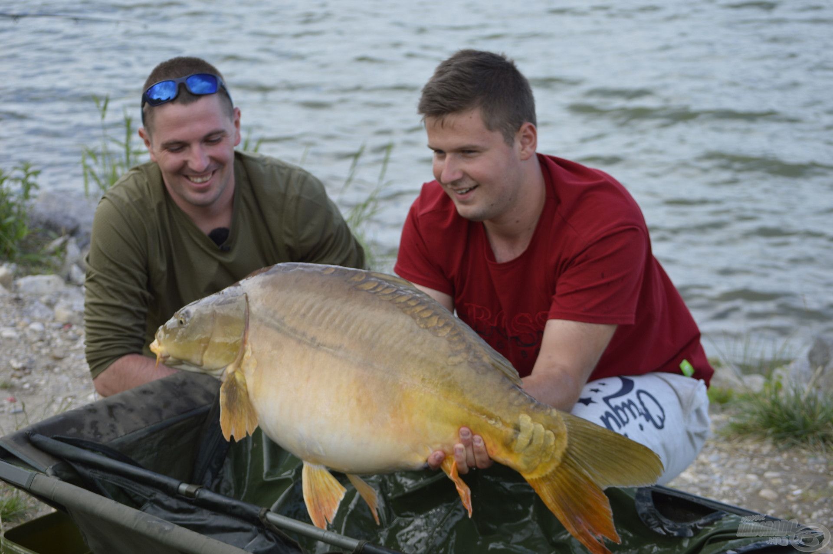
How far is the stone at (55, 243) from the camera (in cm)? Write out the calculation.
Endpoints: (45, 252), (69, 235)
True span ≈ 15.4 cm
Span in the image = √((69 - 45)² + (252 - 235)²) = 29 px
Focal length ≈ 860 px
Distance from the camera = focal length × true span / span in the image = 860 × 15.4 / 29 = 456.7 cm
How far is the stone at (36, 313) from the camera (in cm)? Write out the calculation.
Endpoints: (24, 311), (53, 311)
True span ≈ 12.7 cm
Span in the image = 53 - 24 = 29 px
Distance from the camera = focal length × true span / span in the image = 860 × 12.7 / 29 = 376.6 cm
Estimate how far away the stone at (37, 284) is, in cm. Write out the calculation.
Endpoints: (15, 285), (65, 284)
True span ≈ 23.2 cm
Span in the image = √((65 - 15)² + (285 - 284)²) = 50 px
Distance from the camera = focal length × true span / span in the image = 860 × 23.2 / 50 = 399.0 cm
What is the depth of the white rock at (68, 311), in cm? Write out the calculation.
Endpoints: (53, 309), (83, 309)
True span ≈ 13.4 cm
Span in the image = 83 - 53 = 30 px
Distance from the camera = focal length × true span / span in the image = 860 × 13.4 / 30 = 384.1 cm
